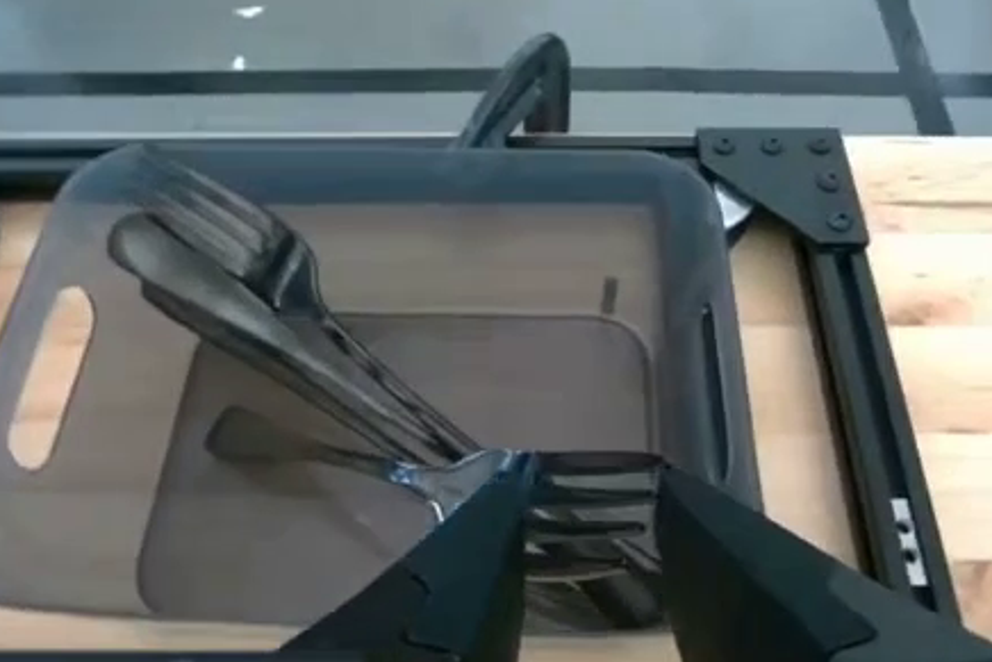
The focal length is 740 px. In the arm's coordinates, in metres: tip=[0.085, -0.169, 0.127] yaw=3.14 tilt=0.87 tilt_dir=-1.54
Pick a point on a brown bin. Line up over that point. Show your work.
Brown bin: at (717, 390)
Going straight down, the gripper lands at: (581, 646)
Gap right in the picture ≈ 0.049 m
Gap up in the picture ≈ 0.080 m
Picture right, in the arm's axes = (cos(yaw), sin(yaw)) = (cos(3.14), sin(3.14)) = (-1.000, 0.002)
Picture up, in the arm's axes = (-sin(yaw), cos(yaw)) = (-0.002, -1.000)
Move = gap right × picture right + gap up × picture up = 0.049 × (-1.000, 0.002) + 0.080 × (-0.002, -1.000) = (-0.049, -0.080) m
Target = tip + move = (0.085, -0.169) + (-0.049, -0.080) = (0.036, -0.249) m
Length of the move = √((-0.049)² + (-0.080)²) = 0.094 m
Lined up already (within 0.02 m)? 0.094 ≥ 0.02, so no
